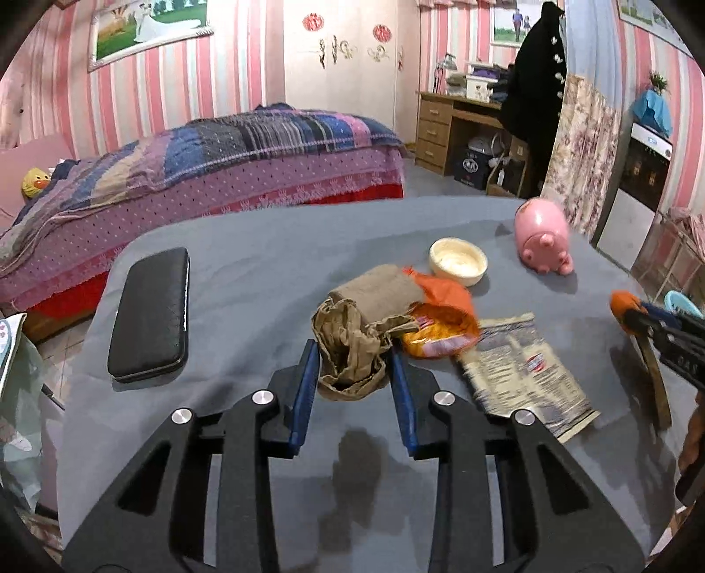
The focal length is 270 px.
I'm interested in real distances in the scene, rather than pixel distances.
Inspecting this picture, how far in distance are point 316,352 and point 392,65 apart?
311.6cm

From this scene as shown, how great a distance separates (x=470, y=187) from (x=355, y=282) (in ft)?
7.170

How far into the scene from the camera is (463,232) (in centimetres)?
31.2

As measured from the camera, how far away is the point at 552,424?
5.18 inches

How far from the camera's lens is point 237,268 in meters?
0.257

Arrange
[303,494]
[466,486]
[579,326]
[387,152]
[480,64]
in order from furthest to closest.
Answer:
[480,64] > [387,152] > [579,326] > [303,494] > [466,486]

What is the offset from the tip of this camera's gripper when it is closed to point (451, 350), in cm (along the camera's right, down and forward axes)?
(7.1, 1.5, 5.0)

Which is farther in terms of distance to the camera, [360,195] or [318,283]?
[360,195]

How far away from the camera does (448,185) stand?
1.997m

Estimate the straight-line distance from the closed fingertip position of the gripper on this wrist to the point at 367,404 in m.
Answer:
0.057

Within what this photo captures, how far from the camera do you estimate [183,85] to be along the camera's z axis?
174.8 cm

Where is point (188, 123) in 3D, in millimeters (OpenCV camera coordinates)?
(-1573, -1514, 1948)

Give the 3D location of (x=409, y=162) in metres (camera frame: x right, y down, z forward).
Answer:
(0.558, -1.156, 2.465)

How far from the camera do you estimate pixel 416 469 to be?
0.128 m

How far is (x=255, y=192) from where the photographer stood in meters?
0.938

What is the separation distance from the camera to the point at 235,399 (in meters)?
0.157

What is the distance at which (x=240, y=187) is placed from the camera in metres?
0.897

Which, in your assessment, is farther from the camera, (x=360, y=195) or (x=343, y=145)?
(x=360, y=195)

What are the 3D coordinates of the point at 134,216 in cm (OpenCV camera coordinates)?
(-76.2, -22.3, 70.6)

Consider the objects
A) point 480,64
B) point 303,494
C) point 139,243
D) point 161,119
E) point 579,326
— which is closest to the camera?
point 303,494

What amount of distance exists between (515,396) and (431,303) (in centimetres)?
9.9

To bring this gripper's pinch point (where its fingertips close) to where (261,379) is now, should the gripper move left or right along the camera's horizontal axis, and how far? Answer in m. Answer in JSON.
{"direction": "left", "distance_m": 0.062}

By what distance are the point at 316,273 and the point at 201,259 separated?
0.445 feet

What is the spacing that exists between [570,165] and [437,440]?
127.1 centimetres

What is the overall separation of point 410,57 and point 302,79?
130.9 centimetres

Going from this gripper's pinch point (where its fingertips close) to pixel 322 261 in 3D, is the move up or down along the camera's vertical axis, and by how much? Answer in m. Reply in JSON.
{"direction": "up", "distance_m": 0.053}

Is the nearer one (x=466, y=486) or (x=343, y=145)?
(x=466, y=486)
